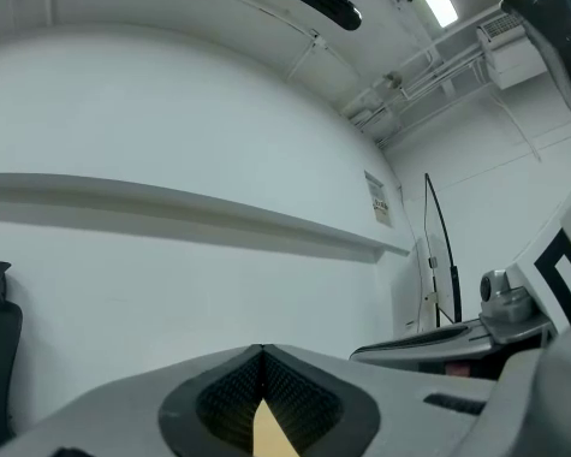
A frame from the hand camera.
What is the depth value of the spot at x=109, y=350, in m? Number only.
0.401
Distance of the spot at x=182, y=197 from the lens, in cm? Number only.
70.9
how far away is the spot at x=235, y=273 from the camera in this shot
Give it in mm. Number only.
846
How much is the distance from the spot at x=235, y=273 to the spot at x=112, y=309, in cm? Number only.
57.1
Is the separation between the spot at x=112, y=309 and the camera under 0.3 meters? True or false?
false
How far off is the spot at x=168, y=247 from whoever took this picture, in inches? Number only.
27.6
